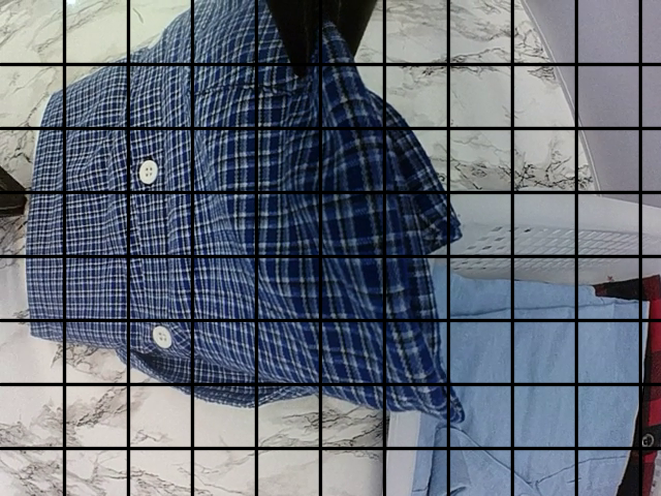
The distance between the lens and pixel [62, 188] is 19.8 centimeters.
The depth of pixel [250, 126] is 11.2 centimeters.
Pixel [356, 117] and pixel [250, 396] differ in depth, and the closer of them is pixel [356, 117].
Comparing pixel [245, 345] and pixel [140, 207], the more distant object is pixel [140, 207].
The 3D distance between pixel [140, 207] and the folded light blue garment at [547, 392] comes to 28.8 centimeters.
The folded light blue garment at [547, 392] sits 19.4 centimeters from the camera.
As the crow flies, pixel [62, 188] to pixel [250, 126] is 18.3 centimeters.
